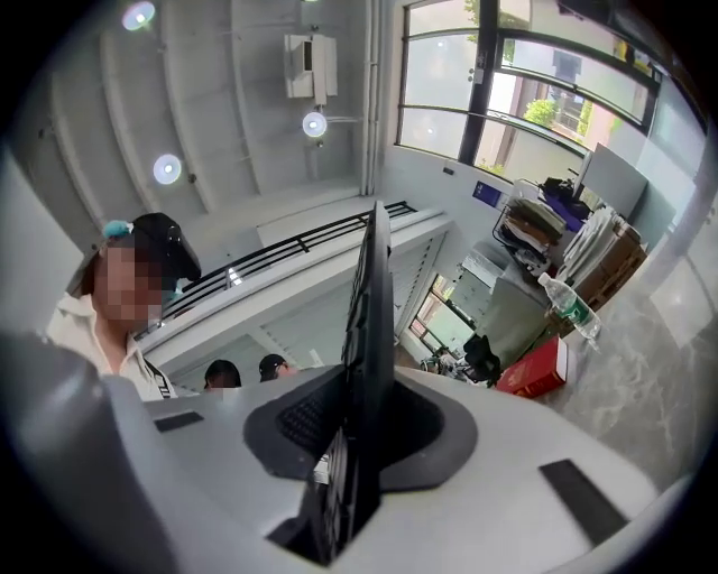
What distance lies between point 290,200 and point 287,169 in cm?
96.9

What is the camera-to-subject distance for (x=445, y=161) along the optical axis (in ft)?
8.71

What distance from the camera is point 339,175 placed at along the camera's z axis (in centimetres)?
489.8

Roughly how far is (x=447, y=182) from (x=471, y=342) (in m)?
2.99

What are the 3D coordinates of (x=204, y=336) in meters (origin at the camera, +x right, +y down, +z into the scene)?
(-1.827, 0.626, 1.558)

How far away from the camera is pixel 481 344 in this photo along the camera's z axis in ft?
7.44

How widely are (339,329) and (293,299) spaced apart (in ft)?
6.70

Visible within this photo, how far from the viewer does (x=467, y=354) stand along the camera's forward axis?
232.7cm

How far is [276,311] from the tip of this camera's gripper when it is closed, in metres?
2.13

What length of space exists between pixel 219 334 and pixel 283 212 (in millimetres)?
3230

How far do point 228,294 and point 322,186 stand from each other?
13.053ft

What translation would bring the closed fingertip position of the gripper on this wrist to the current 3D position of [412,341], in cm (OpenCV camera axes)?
(209.9, 218.9, 619.3)

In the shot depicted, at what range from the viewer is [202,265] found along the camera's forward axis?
3.87m

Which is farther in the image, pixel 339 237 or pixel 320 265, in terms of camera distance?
pixel 339 237

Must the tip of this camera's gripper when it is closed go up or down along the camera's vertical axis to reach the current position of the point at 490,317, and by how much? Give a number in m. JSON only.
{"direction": "down", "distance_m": 0.574}

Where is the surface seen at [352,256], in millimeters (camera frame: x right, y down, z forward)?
(-85, -397, 2377)

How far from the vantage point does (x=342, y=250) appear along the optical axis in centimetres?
239.2

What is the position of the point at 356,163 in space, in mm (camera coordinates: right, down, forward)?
(-82, -3801, 4666)

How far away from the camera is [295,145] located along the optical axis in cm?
361.9

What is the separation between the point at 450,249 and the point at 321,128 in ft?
12.84

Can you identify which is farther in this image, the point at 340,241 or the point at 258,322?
the point at 340,241

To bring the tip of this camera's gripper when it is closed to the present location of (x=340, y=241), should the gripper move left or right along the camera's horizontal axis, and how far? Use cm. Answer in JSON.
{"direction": "left", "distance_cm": 26.5}

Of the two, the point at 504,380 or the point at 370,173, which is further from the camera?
the point at 370,173

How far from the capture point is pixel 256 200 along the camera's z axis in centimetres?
411.2

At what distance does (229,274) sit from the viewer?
2444mm

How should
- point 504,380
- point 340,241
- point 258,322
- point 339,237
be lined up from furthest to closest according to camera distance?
point 339,237, point 340,241, point 258,322, point 504,380

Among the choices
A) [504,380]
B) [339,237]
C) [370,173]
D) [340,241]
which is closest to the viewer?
[504,380]
